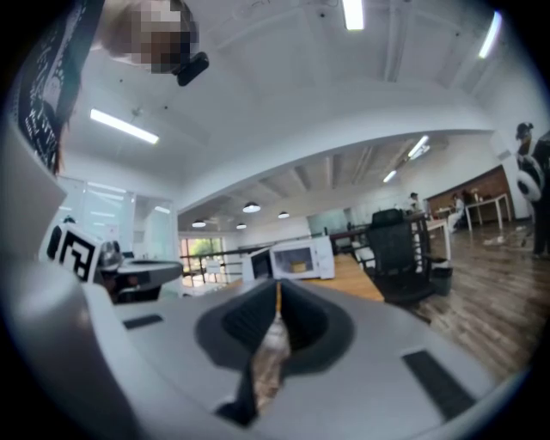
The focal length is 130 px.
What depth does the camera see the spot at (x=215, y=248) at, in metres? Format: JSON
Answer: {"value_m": 6.70}
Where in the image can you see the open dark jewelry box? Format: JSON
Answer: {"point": null}
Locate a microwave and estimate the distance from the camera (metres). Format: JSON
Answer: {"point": [296, 258], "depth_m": 0.91}
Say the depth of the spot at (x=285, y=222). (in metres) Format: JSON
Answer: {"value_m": 6.98}
